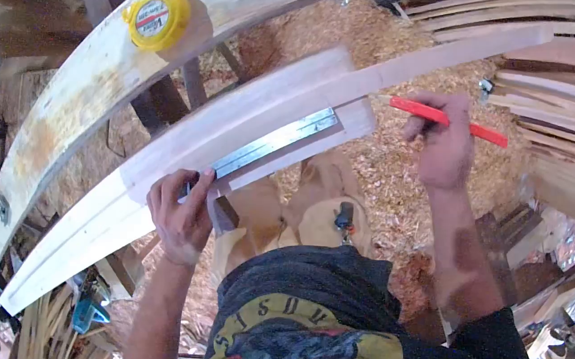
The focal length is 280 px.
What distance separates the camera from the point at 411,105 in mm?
281

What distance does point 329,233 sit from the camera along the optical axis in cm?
53.5

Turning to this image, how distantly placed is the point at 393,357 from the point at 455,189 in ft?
0.624

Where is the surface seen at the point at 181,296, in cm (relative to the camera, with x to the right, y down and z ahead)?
(-16.7, 16.8, 36.9)

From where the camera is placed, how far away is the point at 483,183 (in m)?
1.177

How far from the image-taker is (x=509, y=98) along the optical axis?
0.972 m

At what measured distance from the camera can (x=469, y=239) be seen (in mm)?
284

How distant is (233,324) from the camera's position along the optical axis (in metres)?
0.292

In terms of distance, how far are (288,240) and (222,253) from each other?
167mm

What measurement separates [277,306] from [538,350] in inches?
149.39

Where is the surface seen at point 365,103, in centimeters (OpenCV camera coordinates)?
(10.5, -10.7, 36.2)

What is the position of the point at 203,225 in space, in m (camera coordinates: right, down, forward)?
(-0.128, 0.067, 0.400)

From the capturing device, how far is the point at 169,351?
0.324 meters

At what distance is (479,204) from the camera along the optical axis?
3.960 ft

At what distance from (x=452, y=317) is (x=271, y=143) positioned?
1.165ft

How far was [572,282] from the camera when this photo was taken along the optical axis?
85.7 centimetres
